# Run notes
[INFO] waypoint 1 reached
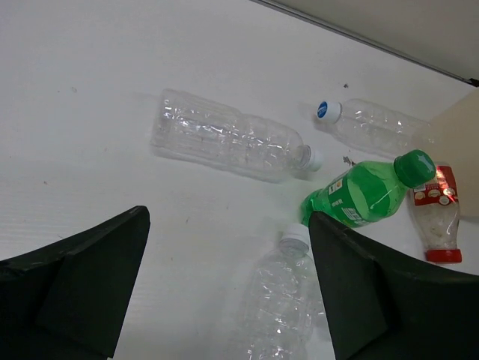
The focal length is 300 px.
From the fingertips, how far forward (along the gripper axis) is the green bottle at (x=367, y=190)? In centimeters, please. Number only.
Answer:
9.0
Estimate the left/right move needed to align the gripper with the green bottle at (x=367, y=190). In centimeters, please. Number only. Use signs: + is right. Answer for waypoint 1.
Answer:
12.6
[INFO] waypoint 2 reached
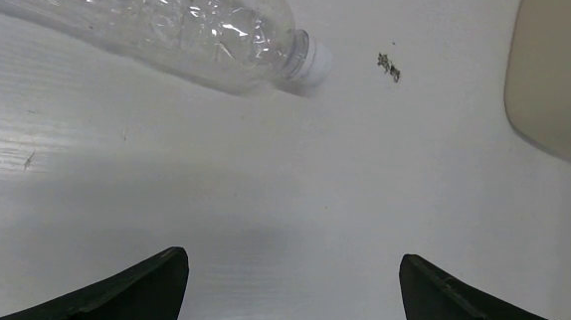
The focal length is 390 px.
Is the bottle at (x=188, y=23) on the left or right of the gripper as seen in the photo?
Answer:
left
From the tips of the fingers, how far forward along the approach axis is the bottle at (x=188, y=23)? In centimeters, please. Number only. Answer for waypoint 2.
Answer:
14.0
